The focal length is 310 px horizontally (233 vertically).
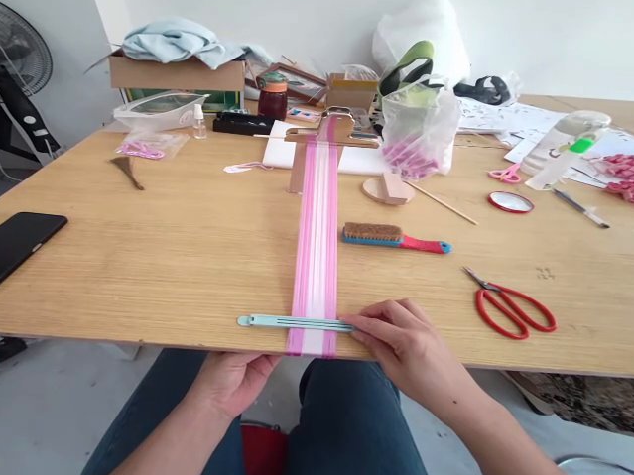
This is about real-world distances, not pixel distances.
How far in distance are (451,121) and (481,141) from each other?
34.3 centimetres

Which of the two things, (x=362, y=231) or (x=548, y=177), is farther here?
(x=548, y=177)

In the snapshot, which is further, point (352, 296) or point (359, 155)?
point (359, 155)

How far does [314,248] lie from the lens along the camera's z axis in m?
0.399

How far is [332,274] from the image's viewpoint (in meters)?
0.391

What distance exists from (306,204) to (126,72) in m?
0.641

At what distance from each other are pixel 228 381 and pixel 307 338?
9.7 cm

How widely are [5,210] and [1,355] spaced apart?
83.9cm

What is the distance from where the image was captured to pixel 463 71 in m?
1.028

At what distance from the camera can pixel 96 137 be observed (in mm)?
615

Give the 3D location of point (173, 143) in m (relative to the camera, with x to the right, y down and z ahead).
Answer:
(-0.320, -0.276, 0.628)

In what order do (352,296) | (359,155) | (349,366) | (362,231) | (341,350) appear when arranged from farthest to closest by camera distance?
(359,155), (349,366), (362,231), (352,296), (341,350)

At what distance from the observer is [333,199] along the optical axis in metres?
0.428

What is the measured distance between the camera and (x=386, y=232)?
0.463 meters

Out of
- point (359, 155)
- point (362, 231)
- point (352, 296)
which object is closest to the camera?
point (352, 296)

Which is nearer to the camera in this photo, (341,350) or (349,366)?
(341,350)

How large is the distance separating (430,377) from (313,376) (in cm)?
37.6

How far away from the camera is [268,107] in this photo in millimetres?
754

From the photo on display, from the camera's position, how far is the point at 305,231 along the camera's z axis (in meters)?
0.406

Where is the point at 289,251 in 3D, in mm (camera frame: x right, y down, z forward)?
(-40, 25, 442)

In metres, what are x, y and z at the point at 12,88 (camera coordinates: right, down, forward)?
(-0.875, -0.564, 0.717)

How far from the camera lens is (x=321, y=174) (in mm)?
442

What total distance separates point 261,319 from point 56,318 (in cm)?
22.7
